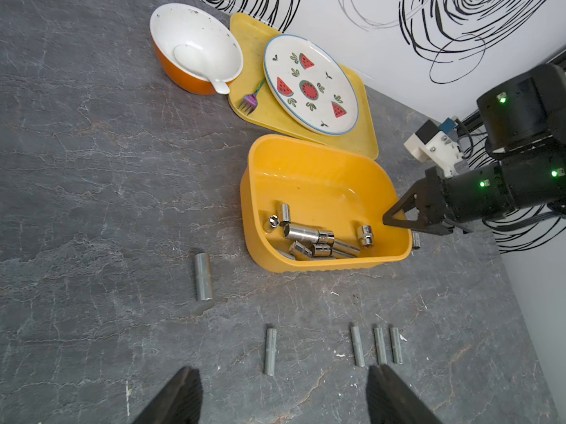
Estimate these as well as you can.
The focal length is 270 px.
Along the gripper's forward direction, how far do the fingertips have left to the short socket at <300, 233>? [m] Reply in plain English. The approach depth from the fingertips to the short socket at <300, 233> is about 0.258 m.
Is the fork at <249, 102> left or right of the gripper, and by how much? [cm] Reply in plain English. The sideways correction needed to align the end effector with the fork at <249, 102> is 5.2 cm to the left.
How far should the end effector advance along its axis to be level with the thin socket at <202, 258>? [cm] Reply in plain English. The gripper's remaining advance to be level with the thin socket at <202, 258> is 18.9 cm.
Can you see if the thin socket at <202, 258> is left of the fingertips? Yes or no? Yes.
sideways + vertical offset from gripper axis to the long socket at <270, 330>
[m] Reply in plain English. In the gripper's frame, pointing the fingers straight at the long socket at <270, 330> calls for a shift of 0.014 m to the left and 0.157 m down.
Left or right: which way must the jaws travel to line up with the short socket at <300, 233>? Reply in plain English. With the gripper as reference, the short socket at <300, 233> sits to the right.
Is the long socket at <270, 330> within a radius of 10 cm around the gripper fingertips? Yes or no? No.
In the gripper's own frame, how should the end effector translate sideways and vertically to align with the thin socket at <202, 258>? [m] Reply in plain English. The sideways and vertical offset from the gripper's axis to the thin socket at <202, 258> is 0.088 m to the left and 0.081 m down.
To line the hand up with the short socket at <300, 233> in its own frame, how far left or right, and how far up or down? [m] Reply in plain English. The in-plane displacement from the gripper axis to the short socket at <300, 233> amounts to 0.024 m to the right and 0.090 m down.
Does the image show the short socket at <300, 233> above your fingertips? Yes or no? Yes.
